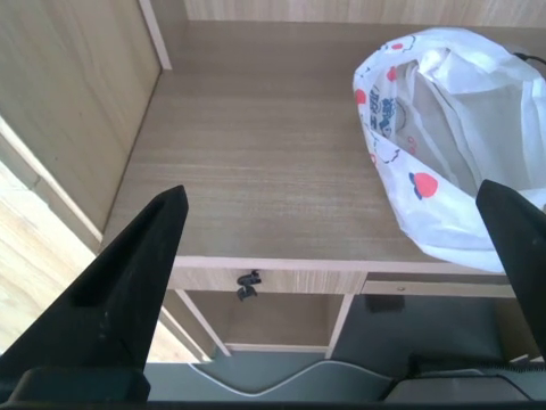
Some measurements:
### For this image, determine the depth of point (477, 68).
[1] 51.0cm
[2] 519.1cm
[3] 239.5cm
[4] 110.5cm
[1] 51.0cm

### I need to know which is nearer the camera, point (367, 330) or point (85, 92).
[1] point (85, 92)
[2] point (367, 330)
[1] point (85, 92)

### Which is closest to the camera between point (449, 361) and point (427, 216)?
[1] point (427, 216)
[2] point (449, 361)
[1] point (427, 216)

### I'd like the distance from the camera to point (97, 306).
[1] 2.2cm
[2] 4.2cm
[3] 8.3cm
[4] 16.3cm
[3] 8.3cm

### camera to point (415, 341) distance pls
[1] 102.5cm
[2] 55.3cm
[1] 102.5cm

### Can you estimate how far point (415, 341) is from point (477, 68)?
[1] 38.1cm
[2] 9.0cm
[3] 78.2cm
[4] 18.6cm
[3] 78.2cm

